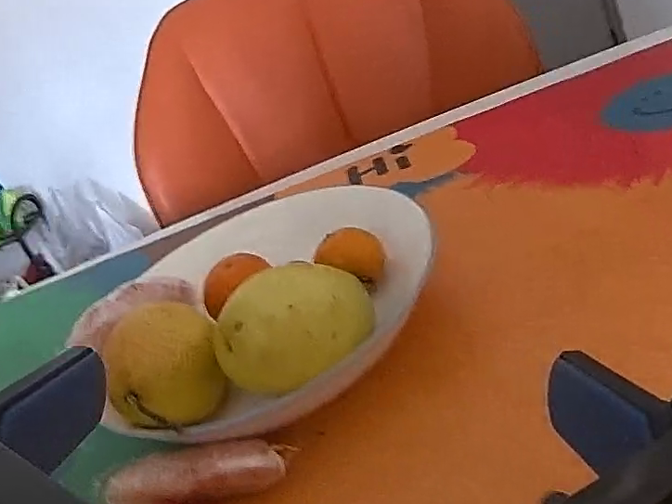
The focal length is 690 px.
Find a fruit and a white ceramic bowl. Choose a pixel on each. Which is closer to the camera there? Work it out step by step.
Fruit: at (290, 323), depth ≈ 27.5 cm
White ceramic bowl: at (285, 231), depth ≈ 42.7 cm
Depths: 27.5 < 42.7
Closer to the camera: fruit
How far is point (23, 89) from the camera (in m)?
1.950
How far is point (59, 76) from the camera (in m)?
1.941
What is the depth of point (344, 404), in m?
0.306
